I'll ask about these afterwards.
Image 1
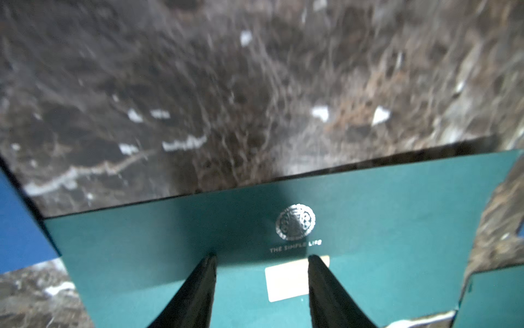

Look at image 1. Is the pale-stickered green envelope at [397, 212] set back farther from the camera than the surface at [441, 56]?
yes
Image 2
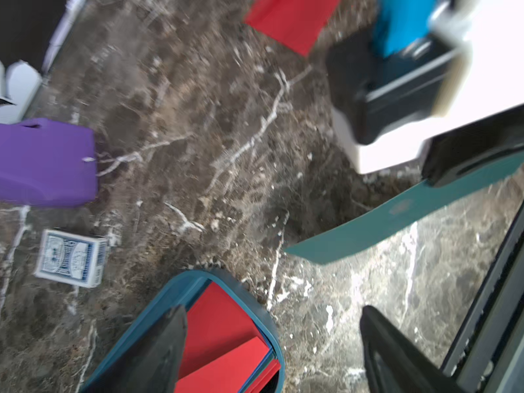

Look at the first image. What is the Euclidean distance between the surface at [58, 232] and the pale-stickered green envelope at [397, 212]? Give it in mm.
165 millimeters
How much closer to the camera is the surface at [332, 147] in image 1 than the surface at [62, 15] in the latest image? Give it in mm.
302 millimeters
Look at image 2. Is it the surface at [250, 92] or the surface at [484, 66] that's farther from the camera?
the surface at [250, 92]
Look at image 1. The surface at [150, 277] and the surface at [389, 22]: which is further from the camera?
the surface at [150, 277]
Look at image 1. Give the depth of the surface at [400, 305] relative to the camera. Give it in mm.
125 millimeters
